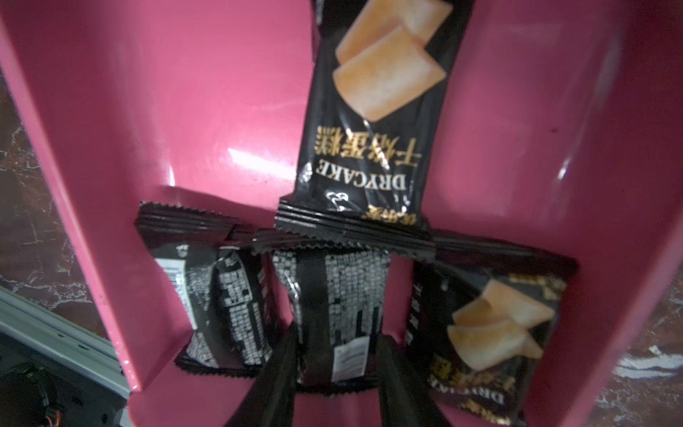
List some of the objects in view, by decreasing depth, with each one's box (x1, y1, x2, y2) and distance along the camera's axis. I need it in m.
- black snack packet: [135, 203, 277, 377]; 0.089 m
- black snack packet: [268, 238, 390, 395]; 0.082 m
- black snack packet: [406, 234, 578, 425]; 0.078 m
- pink plastic tray: [0, 0, 683, 427]; 0.077 m
- black snack packet: [276, 0, 473, 246]; 0.065 m

